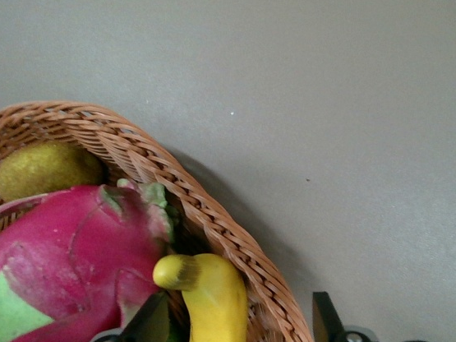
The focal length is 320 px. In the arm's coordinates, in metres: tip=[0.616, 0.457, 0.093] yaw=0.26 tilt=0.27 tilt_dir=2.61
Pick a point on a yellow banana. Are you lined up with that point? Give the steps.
Yellow banana: at (210, 283)
Where the gripper would land: (253, 290)
Offset right in the image ≈ -0.022 m
Offset up in the image ≈ 0.007 m
Image right, in the arm's axes = (cos(yaw), sin(yaw)) = (cos(0.26), sin(0.26)) = (0.966, 0.257)
Image up, in the arm's axes = (-sin(yaw), cos(yaw)) = (-0.257, 0.966)
Move = offset right × image right + offset up × image up = -0.022 × (0.966, 0.257) + 0.007 × (-0.257, 0.966) = (-0.023, 0.001) m
Target = tip + move = (0.616, 0.457) + (-0.023, 0.001) = (0.593, 0.458) m
Distance to move = √((-0.023)² + 0.001²) = 0.023 m
Lined up (within 0.02 m)? 0.023 ≥ 0.02, so no
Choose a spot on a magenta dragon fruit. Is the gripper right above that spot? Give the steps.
Magenta dragon fruit: at (79, 256)
Where the gripper would land: (253, 290)
Offset right in the image ≈ -0.087 m
Offset up in the image ≈ 0.025 m
Image right, in the arm's axes = (cos(yaw), sin(yaw)) = (cos(0.26), sin(0.26)) = (0.966, 0.257)
Image up, in the arm's axes = (-sin(yaw), cos(yaw)) = (-0.257, 0.966)
Move = offset right × image right + offset up × image up = -0.087 × (0.966, 0.257) + 0.025 × (-0.257, 0.966) = (-0.090, 0.002) m
Target = tip + move = (0.616, 0.457) + (-0.090, 0.002) = (0.526, 0.459) m
Distance to move = √((-0.090)² + 0.002²) = 0.090 m
Lined up (within 0.02 m)? 0.090 ≥ 0.02, so no
